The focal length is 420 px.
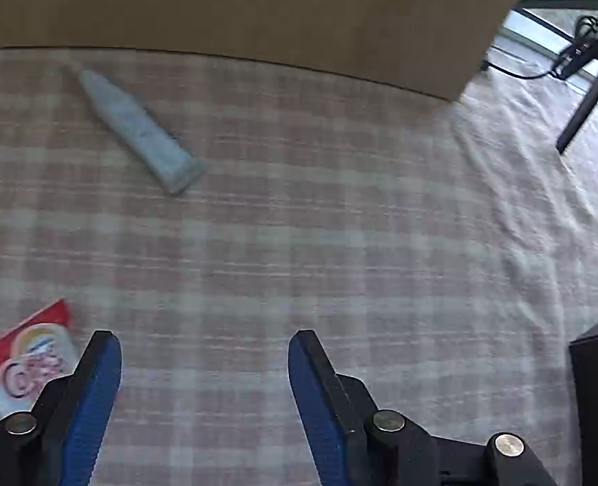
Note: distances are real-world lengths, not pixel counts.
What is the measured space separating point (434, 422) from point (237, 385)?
0.12 meters

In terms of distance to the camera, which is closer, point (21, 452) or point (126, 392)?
point (21, 452)

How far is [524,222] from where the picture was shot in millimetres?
314

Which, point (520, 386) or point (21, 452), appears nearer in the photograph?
point (21, 452)

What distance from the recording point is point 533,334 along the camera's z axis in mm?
281

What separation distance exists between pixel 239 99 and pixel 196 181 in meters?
0.07

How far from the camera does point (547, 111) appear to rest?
391 mm

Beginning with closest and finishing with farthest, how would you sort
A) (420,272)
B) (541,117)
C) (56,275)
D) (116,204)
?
(56,275), (116,204), (420,272), (541,117)

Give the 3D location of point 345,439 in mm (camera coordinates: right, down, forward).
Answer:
(11, 38, 77)

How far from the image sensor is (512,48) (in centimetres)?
41.1

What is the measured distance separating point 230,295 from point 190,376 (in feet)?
0.15

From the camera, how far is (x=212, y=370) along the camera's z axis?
20.1 cm

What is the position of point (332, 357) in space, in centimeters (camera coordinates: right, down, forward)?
(1.9, 6.2, 22.4)

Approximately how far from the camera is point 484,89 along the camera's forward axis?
0.36 meters

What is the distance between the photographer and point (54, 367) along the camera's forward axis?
0.17 metres

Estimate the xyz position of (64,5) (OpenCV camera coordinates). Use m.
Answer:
(-0.139, -0.150, 0.203)

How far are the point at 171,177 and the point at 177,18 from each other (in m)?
0.11

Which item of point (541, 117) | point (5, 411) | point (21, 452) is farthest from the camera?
point (541, 117)

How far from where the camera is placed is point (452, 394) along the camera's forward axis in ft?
0.80

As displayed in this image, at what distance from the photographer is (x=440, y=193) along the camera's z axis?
289mm

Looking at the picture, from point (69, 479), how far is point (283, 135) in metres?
0.23

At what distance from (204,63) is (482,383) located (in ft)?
0.92
